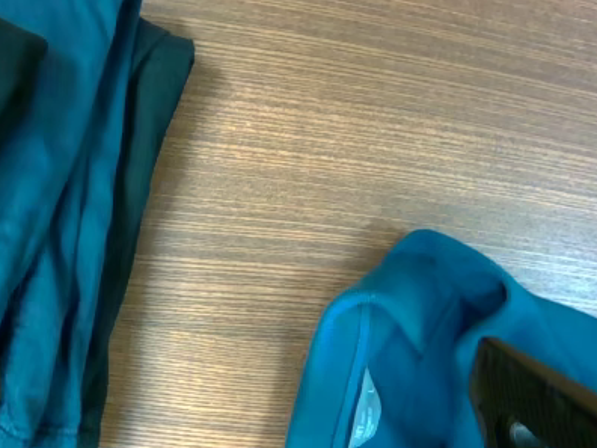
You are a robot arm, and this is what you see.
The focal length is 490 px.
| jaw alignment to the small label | Right by 7 cm, down by 15 cm. |
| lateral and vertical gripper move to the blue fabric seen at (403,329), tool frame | Right by 9 cm, down by 10 cm. |
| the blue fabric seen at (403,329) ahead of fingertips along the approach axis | 12 cm. |
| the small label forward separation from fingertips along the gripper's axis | 11 cm. |
